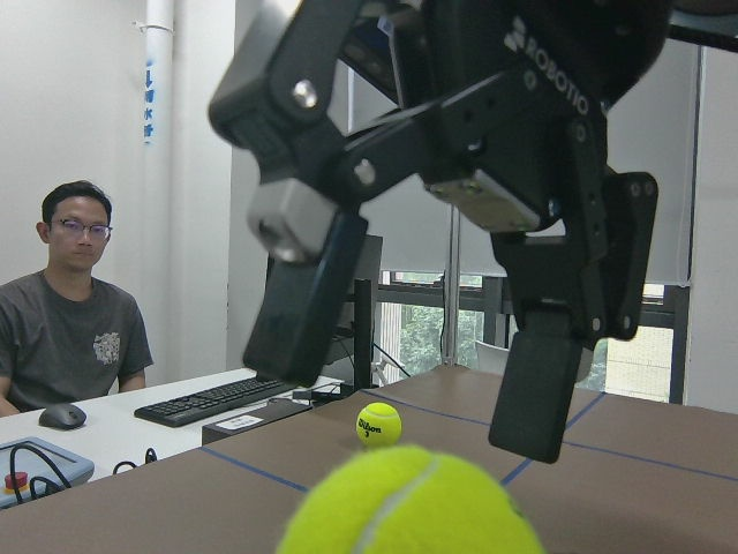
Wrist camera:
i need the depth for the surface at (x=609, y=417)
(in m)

1.015 m

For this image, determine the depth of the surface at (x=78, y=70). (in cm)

239.8 cm

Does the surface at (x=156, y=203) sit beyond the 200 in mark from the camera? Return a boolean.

false

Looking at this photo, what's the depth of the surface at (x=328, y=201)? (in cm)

11.2 cm

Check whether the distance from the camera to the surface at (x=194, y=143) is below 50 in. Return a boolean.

false

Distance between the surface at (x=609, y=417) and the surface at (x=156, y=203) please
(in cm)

212.4 cm

